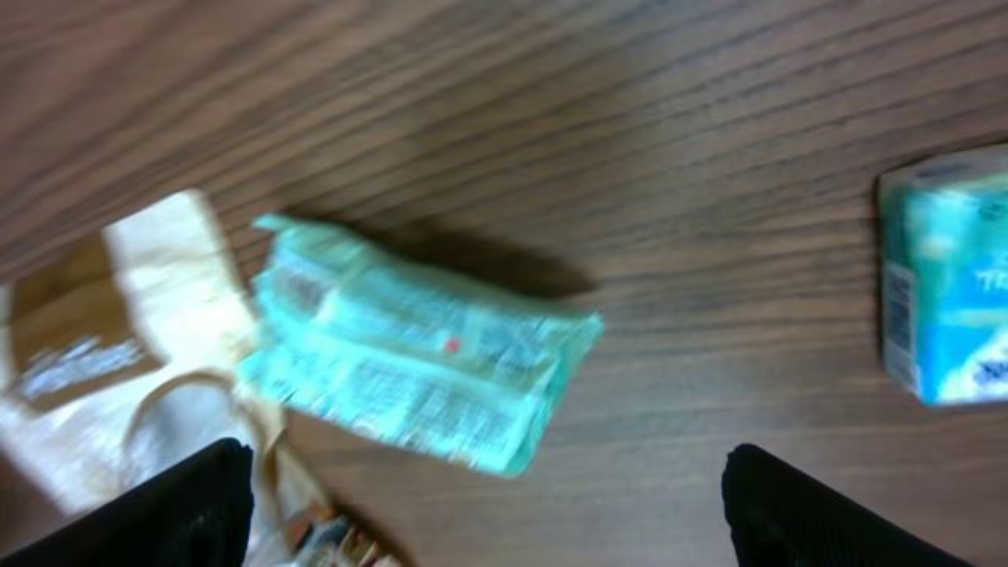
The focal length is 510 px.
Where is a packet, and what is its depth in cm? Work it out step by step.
Location: (429, 359)
Edge pixels: (257, 299), (558, 402)
Span in pixels = √((558 − 257)² + (402 − 299)²) = 318 px
Real span ≈ 11.7 cm
Distance from the camera = focal length × real span / span in pixels = 510 × 11.7 / 318 = 18.8 cm
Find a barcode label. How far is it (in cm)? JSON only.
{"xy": [898, 293], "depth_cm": 16.3}
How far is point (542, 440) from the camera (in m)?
0.222
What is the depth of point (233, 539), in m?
0.089
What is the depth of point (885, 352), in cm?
18.0
